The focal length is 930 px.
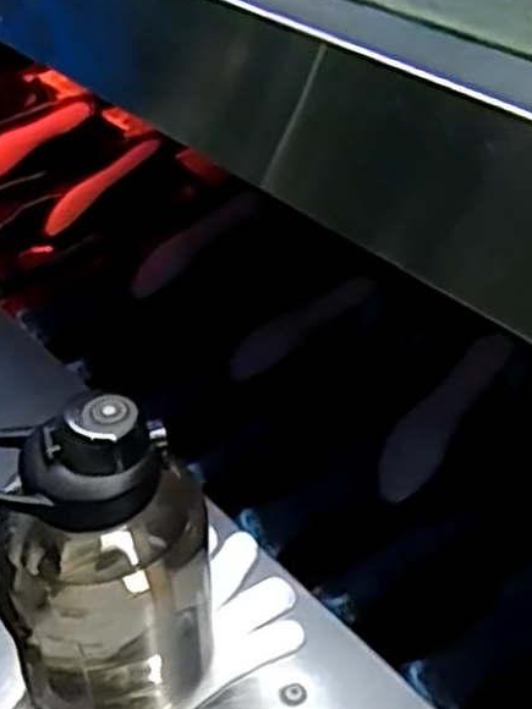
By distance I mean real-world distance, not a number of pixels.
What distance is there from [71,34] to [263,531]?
1.400 feet

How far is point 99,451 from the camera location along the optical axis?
496 millimetres

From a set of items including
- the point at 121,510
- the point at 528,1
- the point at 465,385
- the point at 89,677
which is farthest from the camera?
the point at 465,385

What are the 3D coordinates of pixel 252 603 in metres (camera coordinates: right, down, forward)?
(-0.010, 0.179, 0.671)

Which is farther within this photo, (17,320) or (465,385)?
(17,320)

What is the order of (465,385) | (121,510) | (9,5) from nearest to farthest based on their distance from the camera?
(121,510), (9,5), (465,385)

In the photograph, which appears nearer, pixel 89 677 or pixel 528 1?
pixel 528 1

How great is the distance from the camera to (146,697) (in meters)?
0.588

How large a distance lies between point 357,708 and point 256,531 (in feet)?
0.674

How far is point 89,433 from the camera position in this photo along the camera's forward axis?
499mm

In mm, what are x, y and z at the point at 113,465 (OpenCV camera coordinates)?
(-81, 59, 494)

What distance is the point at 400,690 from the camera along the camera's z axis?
0.618 metres

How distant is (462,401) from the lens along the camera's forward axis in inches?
33.55

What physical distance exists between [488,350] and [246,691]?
1.320 feet

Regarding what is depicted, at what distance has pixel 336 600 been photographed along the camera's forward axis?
718mm

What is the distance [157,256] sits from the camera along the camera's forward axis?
42.63 inches

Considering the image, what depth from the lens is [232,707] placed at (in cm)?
61.7

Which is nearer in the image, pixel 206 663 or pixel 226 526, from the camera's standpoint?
pixel 206 663

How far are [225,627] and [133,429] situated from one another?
22.1 centimetres

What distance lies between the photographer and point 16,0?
0.632m

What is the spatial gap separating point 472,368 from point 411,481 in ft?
0.399

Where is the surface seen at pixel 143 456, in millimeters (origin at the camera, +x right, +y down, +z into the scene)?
(-67, 56, 507)

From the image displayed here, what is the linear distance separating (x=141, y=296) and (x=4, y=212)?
306 millimetres
